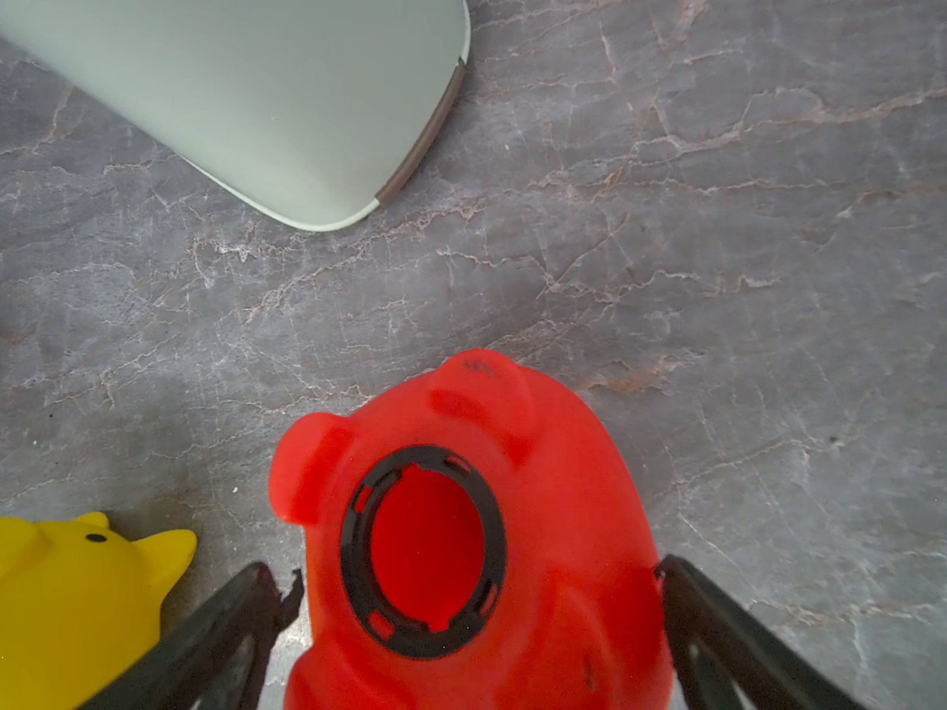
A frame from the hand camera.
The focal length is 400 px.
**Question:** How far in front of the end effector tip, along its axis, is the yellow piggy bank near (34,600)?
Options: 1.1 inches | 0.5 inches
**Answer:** 1.1 inches

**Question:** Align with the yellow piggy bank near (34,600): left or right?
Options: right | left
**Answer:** left

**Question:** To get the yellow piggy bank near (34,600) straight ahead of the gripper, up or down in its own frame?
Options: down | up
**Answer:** down

